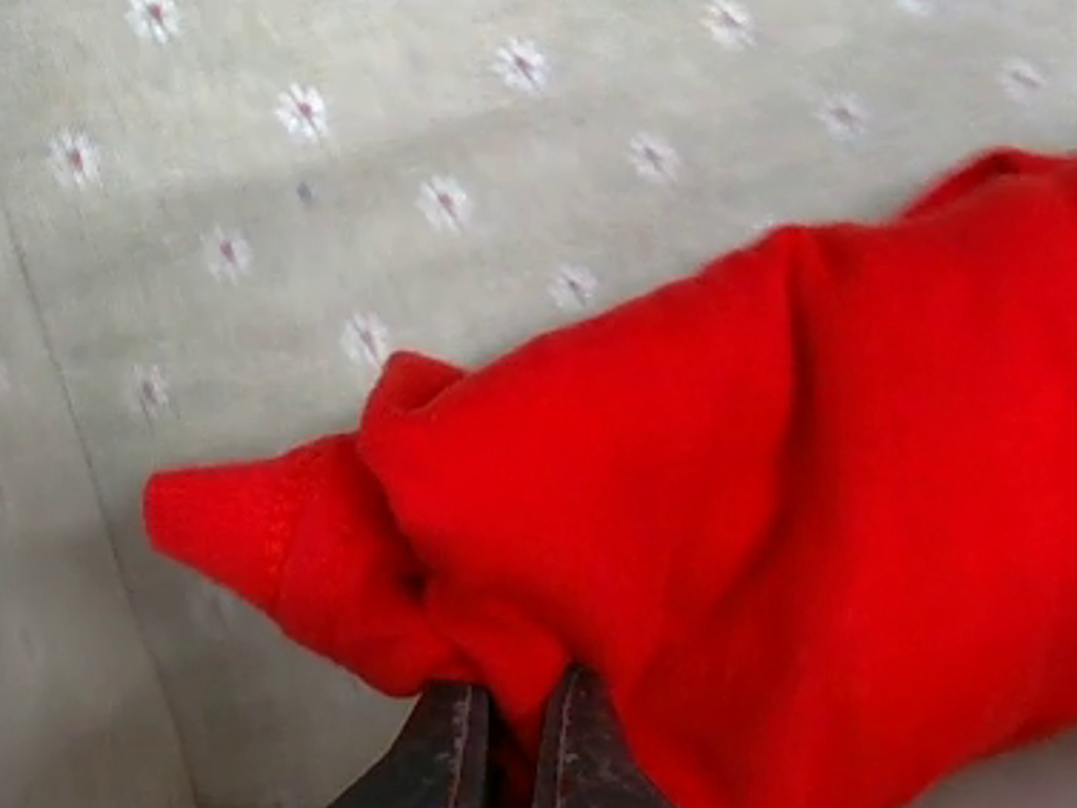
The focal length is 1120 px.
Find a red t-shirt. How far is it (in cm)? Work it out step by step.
Pixel: (935, 435)
Edges: (795, 226), (976, 759)
Size in the image = sqrt((976 - 795)**2 + (759 - 226)**2) = 563 px
True size ~ 7.7 cm
Depth = focal length * true size / size in the image = 1120 * 7.7 / 563 = 15.3 cm
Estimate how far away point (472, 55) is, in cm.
23.8
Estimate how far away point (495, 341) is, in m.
0.25
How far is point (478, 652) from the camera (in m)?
0.13
